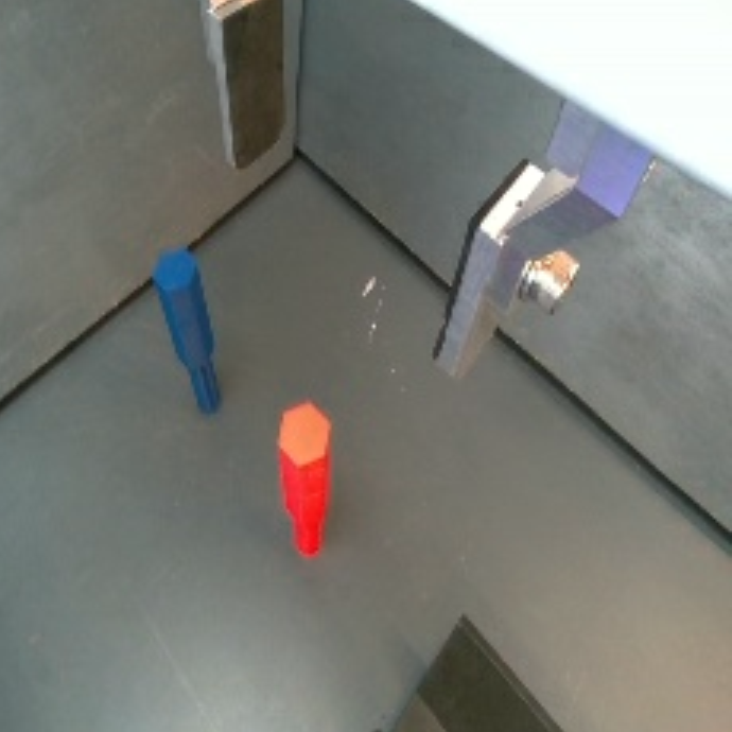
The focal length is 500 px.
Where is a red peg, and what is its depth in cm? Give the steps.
Pixel: (303, 431)
Edge pixels: (281, 478), (329, 478)
Apparent span = 329 - 281 = 48 px
Actual span: about 2.1 cm
Distance = focal length * actual span / apparent span = 500 * 2.1 / 48 = 21.9 cm
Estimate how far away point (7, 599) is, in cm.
27.6
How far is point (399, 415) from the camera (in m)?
0.329
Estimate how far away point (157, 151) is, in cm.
37.3
